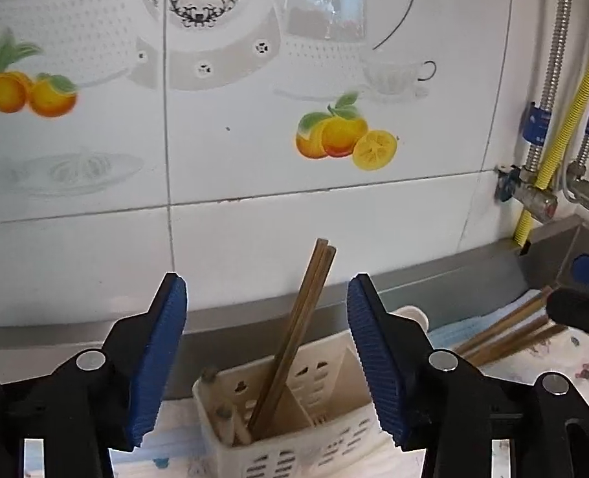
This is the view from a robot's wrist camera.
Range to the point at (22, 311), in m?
0.288 m.
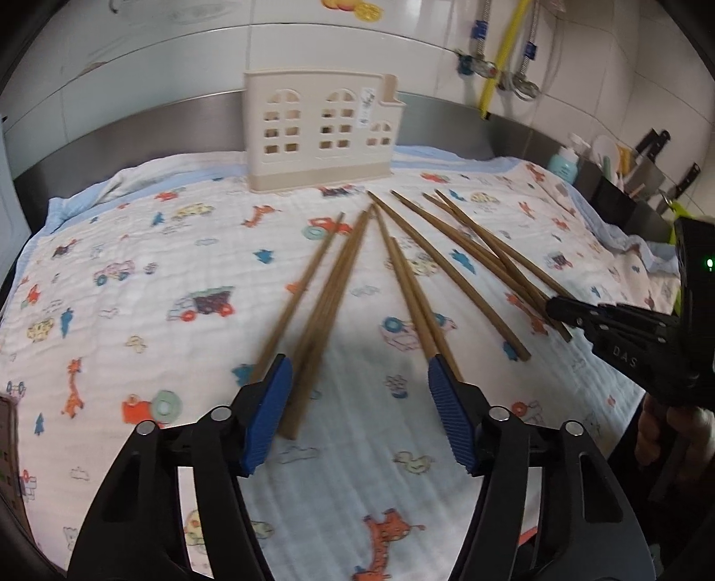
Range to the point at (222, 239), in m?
0.226 m.
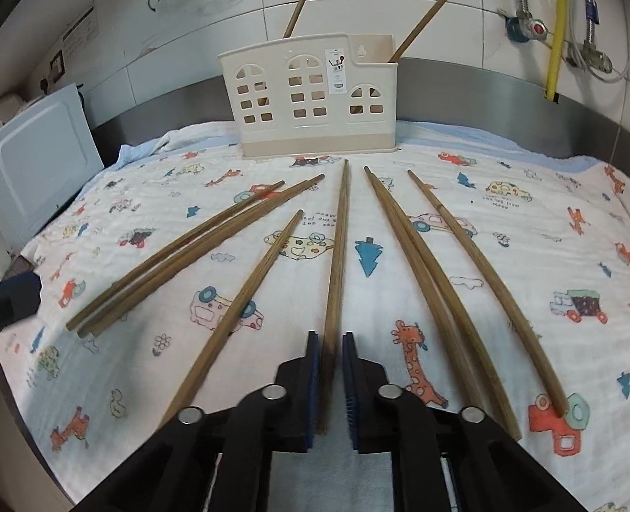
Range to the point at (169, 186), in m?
0.303 m.
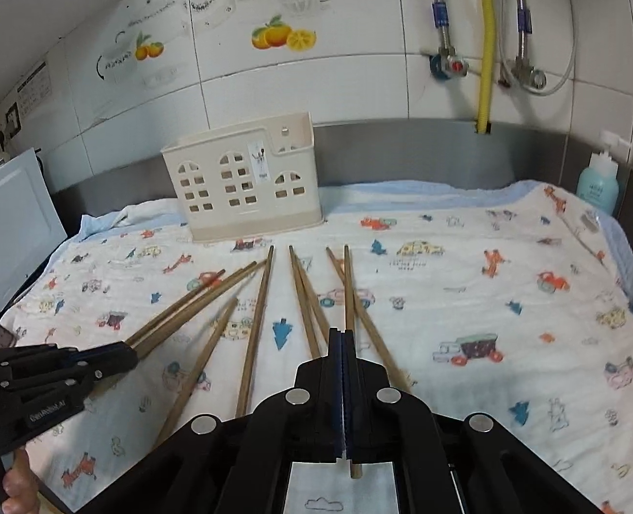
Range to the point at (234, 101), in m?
0.431 m.
